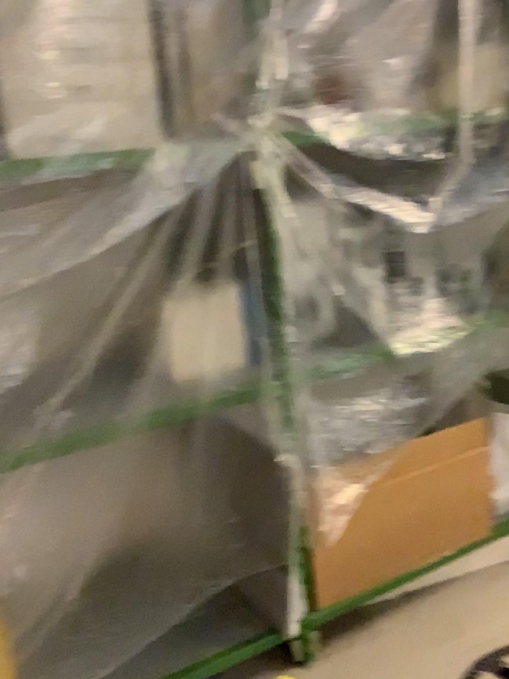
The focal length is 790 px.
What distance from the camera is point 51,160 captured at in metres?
1.73

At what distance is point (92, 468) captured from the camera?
1.83 meters

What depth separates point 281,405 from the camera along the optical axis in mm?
2121

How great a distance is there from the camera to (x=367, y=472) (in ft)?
7.60

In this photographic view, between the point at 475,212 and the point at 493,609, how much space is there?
1.27 m

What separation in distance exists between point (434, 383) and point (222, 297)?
691 mm

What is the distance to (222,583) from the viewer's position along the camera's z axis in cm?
215

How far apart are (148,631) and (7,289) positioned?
963 millimetres

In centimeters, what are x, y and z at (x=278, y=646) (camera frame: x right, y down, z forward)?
(7, 92, 238)

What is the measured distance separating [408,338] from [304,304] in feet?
1.47

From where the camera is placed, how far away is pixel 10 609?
178 cm

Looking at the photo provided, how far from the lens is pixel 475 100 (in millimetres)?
2376

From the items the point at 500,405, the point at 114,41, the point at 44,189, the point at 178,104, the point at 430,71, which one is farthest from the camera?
the point at 500,405

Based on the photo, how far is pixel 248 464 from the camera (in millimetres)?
2134

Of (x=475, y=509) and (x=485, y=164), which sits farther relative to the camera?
(x=475, y=509)

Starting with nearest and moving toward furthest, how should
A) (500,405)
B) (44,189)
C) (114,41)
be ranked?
1. (44,189)
2. (114,41)
3. (500,405)

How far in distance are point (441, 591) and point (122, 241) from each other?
1627mm

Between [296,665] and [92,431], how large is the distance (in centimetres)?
103

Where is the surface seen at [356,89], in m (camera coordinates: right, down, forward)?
(0.27, -0.65, 2.04)

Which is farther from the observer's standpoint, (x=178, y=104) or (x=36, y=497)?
(x=178, y=104)

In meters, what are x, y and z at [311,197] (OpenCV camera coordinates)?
(0.15, -0.37, 2.04)

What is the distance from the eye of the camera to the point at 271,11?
6.07ft

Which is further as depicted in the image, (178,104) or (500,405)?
(500,405)
